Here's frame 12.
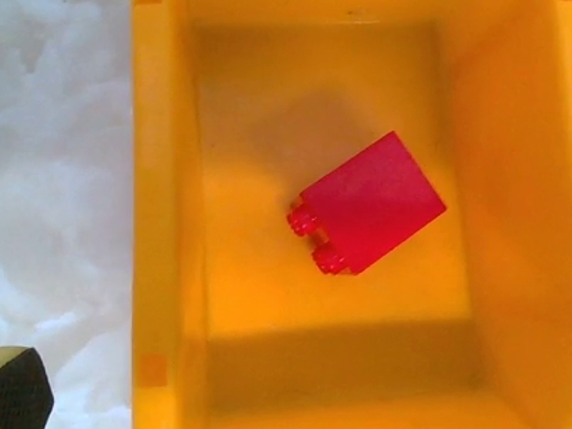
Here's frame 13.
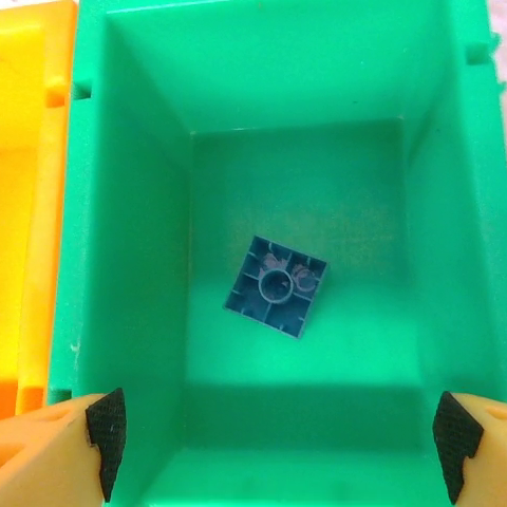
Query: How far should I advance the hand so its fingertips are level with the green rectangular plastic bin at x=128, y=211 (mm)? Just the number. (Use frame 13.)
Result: 59
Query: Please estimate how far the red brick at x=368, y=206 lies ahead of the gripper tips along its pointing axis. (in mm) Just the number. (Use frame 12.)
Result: 88
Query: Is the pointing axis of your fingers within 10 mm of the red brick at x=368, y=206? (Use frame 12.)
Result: No.
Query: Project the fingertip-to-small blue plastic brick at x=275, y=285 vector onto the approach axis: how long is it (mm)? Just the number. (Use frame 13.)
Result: 83
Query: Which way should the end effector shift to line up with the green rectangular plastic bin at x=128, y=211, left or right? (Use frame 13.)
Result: left
